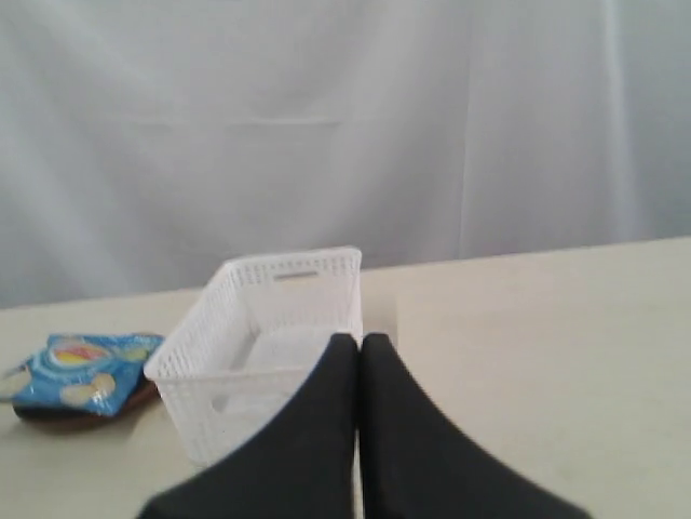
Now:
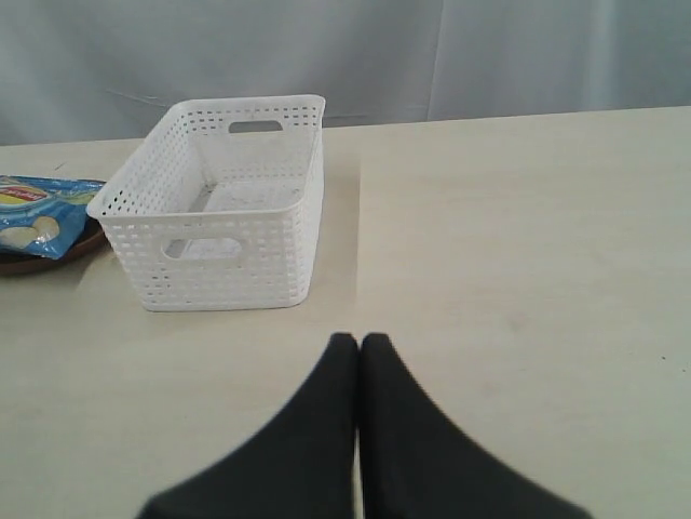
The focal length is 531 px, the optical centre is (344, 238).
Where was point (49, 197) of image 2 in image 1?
[107, 354]
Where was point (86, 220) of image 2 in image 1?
[140, 375]
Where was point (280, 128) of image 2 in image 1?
[319, 278]
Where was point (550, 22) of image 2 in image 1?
[566, 164]
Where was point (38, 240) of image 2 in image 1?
[95, 397]
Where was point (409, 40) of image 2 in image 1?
[436, 187]
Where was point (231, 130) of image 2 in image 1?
[275, 282]
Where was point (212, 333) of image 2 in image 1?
hidden
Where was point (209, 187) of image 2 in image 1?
[254, 335]
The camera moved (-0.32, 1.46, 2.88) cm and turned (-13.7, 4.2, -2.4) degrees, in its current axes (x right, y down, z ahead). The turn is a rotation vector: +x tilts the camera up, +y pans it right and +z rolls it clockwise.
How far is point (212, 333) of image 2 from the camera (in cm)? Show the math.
In image 1: hidden, so can't triangulate
Estimated depth: about 38.6 cm
